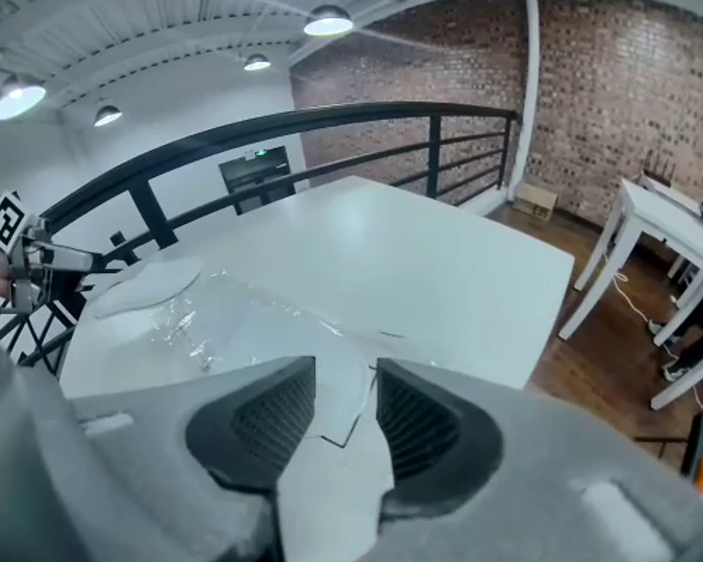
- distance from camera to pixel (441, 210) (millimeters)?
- Approx. 395 millimeters
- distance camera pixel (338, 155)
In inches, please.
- Approx. 164.2 inches
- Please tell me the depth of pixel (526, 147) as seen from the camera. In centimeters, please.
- Approx. 149.5 centimeters
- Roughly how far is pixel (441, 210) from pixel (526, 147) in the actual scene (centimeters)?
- Approx. 221.9 centimeters
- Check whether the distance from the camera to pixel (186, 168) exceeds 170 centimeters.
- Yes
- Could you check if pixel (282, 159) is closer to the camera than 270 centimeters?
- No
